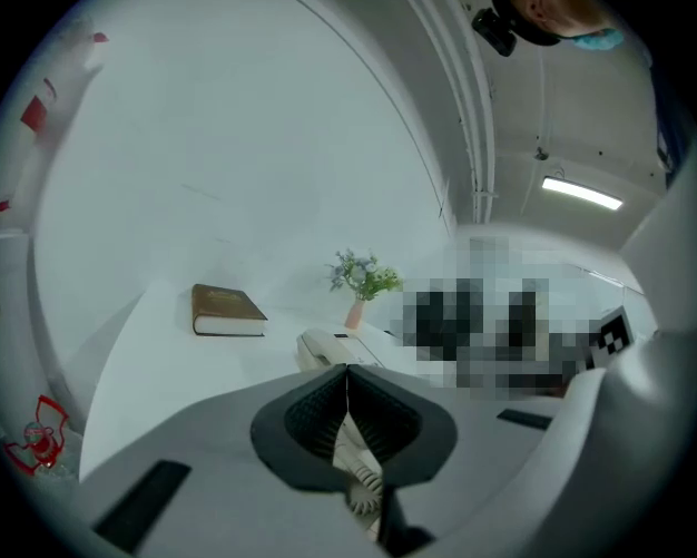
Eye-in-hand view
deeper of point 394,213 and point 226,307 - point 394,213
more remote of point 350,305 and point 262,234 - point 350,305
point 394,213 ↔ point 350,305 distance - 674 millimetres
point 366,223 range from camera - 884 millimetres
viewer distance to point 481,205 - 2177 millimetres
